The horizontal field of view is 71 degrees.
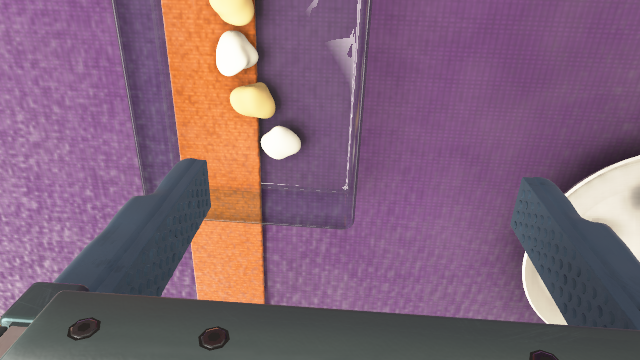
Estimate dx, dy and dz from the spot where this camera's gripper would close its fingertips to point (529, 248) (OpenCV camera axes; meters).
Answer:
(0.054, 0.018, -0.017)

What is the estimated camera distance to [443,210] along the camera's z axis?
34.4 cm

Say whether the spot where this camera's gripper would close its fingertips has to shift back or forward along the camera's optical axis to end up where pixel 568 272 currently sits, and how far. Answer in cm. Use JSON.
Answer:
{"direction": "back", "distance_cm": 4.3}

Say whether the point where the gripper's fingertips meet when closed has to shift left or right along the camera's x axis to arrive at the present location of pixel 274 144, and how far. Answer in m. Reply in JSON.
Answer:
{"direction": "left", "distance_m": 0.046}

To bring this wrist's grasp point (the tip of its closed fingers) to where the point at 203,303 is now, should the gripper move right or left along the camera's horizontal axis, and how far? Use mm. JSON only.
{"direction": "left", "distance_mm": 34}

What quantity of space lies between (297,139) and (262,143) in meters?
0.025

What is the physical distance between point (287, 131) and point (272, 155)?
0.071ft

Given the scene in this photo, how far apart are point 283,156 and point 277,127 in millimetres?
24

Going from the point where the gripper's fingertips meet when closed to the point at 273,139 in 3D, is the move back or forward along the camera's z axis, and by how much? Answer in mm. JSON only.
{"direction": "forward", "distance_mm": 146}

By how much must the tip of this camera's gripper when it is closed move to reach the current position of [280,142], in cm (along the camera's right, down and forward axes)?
(-4.2, -3.0, 14.6)

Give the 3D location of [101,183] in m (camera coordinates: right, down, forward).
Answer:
(-0.172, 0.003, 0.353)

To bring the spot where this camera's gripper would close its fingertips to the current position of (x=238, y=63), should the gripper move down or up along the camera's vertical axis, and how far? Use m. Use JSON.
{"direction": "up", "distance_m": 0.078}

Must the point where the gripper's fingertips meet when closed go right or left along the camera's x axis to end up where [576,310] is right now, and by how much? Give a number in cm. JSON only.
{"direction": "right", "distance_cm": 5.2}

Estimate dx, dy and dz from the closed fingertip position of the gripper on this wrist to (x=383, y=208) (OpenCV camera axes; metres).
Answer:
(0.034, 0.018, 0.183)

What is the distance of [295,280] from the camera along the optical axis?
384mm

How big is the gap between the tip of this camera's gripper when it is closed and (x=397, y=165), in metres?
0.172

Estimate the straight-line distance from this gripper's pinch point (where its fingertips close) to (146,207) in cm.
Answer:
7.3

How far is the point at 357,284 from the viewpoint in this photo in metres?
0.382

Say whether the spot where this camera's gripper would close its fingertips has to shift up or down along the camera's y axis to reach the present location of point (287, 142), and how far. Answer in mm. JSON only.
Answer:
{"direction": "up", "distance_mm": 30}

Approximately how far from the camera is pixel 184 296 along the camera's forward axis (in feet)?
1.316
